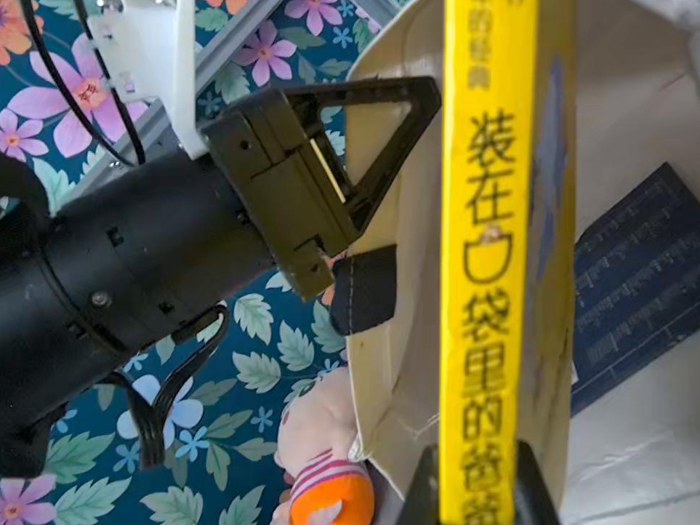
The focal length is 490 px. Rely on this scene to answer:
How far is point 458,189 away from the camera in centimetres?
6.0

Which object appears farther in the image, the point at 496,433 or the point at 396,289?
the point at 396,289

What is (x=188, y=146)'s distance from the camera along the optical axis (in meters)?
0.189

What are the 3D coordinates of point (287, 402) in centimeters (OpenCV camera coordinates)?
(-7.7, 18.2, 76.9)

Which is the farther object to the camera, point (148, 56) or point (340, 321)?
point (340, 321)

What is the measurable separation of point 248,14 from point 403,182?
567 mm

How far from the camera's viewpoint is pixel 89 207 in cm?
19.4

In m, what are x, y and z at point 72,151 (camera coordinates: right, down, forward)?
(-0.330, -0.134, 0.684)

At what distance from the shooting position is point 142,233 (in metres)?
0.188

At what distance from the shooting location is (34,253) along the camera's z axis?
0.186 metres

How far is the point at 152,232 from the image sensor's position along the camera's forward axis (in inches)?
7.42

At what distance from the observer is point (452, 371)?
6.7 cm

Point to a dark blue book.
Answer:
(656, 281)

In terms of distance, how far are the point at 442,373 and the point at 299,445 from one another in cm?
51.3

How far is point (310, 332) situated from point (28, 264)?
59.7 cm

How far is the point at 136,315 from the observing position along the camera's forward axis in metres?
0.195

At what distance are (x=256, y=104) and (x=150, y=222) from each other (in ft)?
0.172
